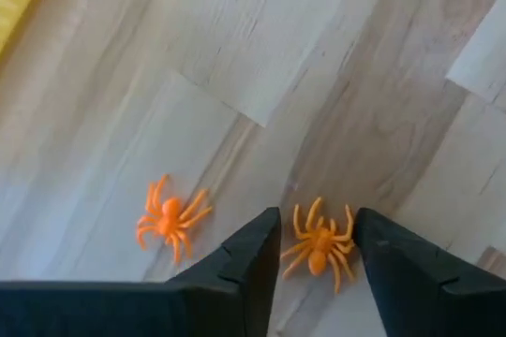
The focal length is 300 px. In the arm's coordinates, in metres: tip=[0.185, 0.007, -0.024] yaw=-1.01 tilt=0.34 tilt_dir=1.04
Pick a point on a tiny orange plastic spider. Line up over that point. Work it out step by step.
Tiny orange plastic spider: at (319, 247)
Going straight down, the gripper lands at: (326, 223)
Error right in the picture ~ -0.001 m
Error up in the picture ~ -0.005 m
Picture right, in the arm's axes = (cos(yaw), sin(yaw)) = (cos(-1.01), sin(-1.01)) = (0.532, -0.847)
Picture up, in the arm's axes = (-sin(yaw), cos(yaw)) = (0.847, 0.532)
Move = error right * picture right + error up * picture up = -0.001 * (0.532, -0.847) + (-0.005) * (0.847, 0.532) = (-0.005, -0.002) m
Goal = tip + move = (0.185, 0.007) + (-0.005, -0.002) = (0.180, 0.005) m
Length of the move = sqrt((-0.005)**2 + (-0.002)**2) = 0.005 m
Already lined up (within 0.02 m)? 0.005 < 0.02, so yes
